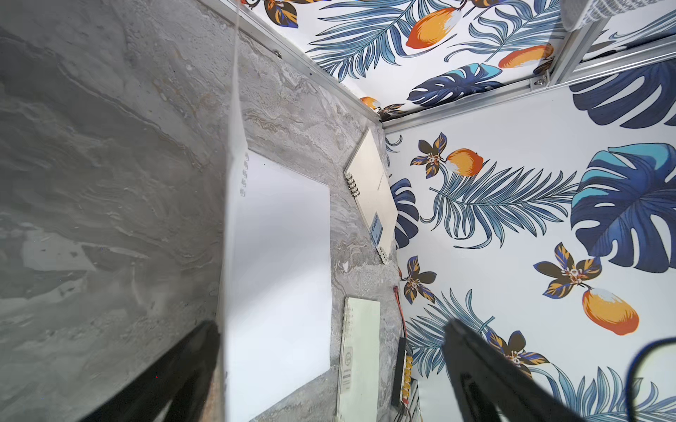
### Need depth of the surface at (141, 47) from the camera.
19.2 centimeters

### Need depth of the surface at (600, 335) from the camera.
50.3 centimeters

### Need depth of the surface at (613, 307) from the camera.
49.5 centimeters

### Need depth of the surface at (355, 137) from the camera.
52.3 centimeters

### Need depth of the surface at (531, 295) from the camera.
56.8 centimeters

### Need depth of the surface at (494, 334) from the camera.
60.6 centimeters

